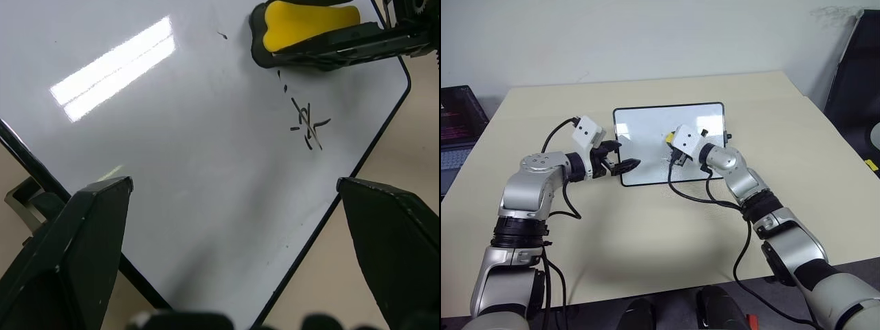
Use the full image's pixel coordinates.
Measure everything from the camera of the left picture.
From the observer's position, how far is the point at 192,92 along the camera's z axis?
6.11 inches

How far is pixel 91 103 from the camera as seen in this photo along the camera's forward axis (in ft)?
0.421

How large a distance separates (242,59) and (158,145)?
7.2cm

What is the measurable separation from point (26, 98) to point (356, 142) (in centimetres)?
20.3

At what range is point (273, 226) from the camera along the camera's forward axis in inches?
6.94

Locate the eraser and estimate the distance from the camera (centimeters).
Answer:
[310, 24], 16.6 centimeters

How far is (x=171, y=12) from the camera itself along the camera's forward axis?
0.500ft

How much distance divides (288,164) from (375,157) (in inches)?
3.60

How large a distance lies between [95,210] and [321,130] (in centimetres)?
16.7

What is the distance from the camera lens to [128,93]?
13.8cm

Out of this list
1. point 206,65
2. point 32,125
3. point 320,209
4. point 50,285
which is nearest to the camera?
point 50,285

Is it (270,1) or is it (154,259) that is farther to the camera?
(270,1)

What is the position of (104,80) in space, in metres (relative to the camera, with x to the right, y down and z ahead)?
(-0.049, -0.036, 0.132)

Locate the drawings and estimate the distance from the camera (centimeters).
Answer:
(307, 123), 19.9 centimeters

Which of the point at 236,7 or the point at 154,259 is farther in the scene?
the point at 236,7

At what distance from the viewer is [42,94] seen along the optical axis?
4.67 inches

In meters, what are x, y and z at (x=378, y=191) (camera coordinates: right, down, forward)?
(0.043, 0.007, 0.085)

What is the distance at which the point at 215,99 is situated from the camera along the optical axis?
16.2 cm

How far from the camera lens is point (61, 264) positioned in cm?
5.8
